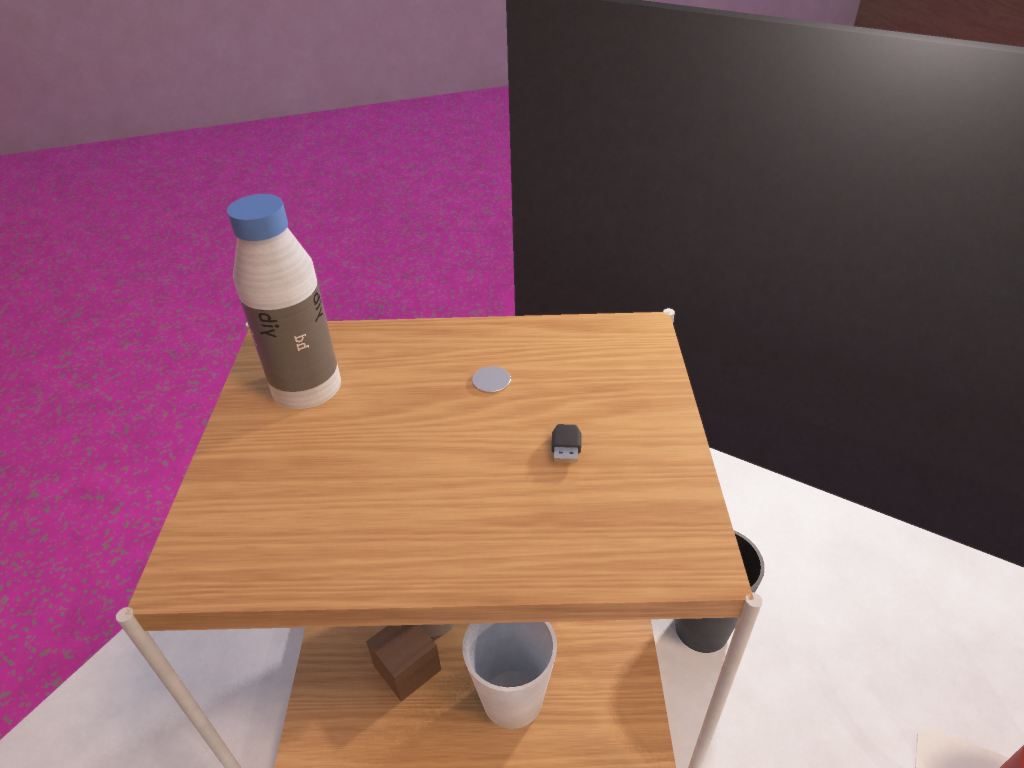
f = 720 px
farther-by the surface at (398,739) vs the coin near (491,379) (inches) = 4
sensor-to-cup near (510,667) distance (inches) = 24
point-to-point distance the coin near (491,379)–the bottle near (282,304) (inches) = 6
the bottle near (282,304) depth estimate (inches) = 16
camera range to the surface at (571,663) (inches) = 25
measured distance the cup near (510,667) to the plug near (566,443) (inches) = 11
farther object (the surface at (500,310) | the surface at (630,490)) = surface at (500,310)
